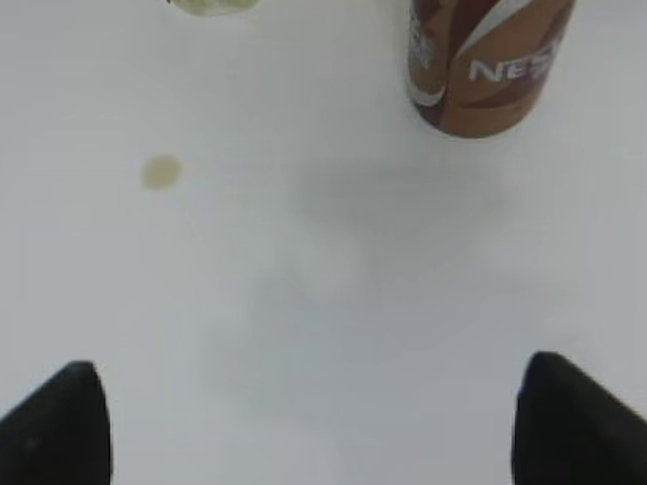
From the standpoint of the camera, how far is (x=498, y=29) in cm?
25.0

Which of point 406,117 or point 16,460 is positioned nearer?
point 16,460

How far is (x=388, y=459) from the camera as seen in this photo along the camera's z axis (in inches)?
11.48

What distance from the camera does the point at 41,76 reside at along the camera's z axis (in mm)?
352

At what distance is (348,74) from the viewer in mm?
339

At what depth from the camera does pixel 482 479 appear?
0.287m

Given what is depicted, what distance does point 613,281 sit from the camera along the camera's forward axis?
11.94 inches

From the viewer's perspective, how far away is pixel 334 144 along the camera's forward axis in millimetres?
330

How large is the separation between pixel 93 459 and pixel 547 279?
0.229 meters

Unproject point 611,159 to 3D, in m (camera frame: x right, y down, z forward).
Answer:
(0.118, -0.034, 0.317)

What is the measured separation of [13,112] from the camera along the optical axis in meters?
0.348

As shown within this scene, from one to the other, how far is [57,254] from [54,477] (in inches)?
9.57

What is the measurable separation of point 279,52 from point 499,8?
0.128 metres

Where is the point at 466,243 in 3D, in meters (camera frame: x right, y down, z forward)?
(0.058, 0.000, 0.313)

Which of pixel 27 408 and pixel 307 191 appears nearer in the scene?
pixel 27 408

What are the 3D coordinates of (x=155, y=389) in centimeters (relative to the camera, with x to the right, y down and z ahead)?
(-6.7, 5.9, 30.6)

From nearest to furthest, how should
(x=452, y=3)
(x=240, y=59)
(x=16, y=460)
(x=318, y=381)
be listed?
(x=16, y=460) < (x=452, y=3) < (x=318, y=381) < (x=240, y=59)

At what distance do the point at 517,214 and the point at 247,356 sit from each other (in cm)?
12.3

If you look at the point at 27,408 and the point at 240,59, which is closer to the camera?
the point at 27,408

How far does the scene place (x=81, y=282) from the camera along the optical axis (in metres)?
0.322

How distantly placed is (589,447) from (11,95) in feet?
1.059

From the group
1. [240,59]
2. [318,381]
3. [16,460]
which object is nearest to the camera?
[16,460]

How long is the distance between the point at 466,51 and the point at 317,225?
3.78 inches
